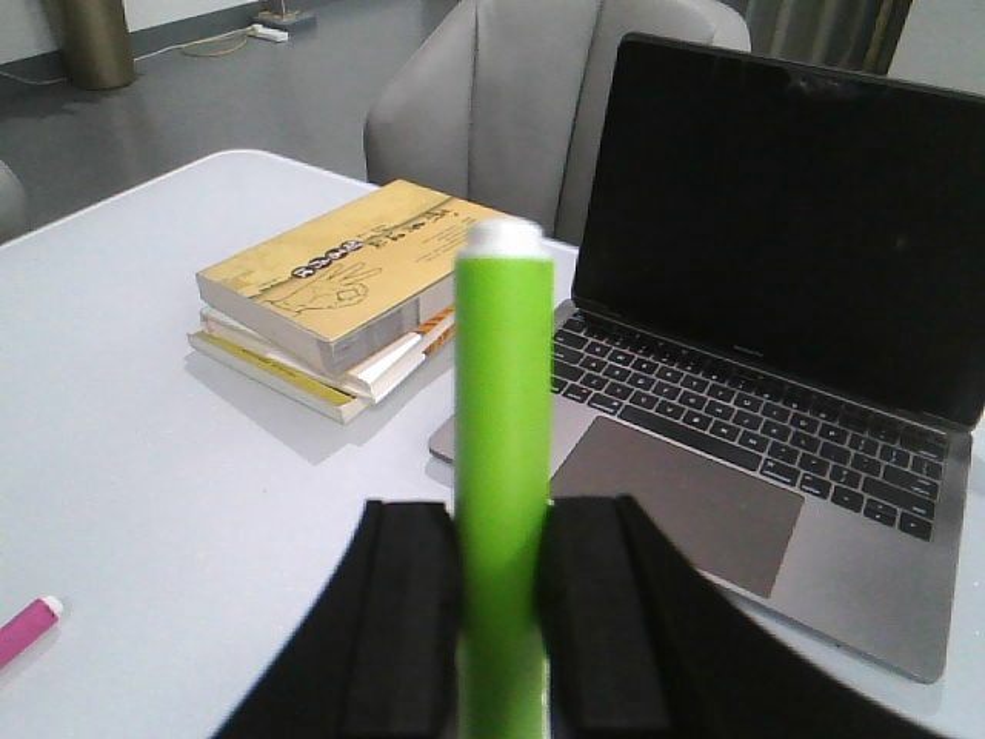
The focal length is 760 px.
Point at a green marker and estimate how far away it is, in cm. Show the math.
Position in the image: (504, 270)
Edges: (456, 478), (548, 478)
Apparent size = 548 − 456 = 92 px
True size ≈ 1.3 cm
Distance from the camera = focal length × true size / apparent size = 760 × 1.3 / 92 = 10.7 cm
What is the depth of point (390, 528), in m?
0.103
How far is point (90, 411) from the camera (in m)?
0.521
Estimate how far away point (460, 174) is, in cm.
101.4
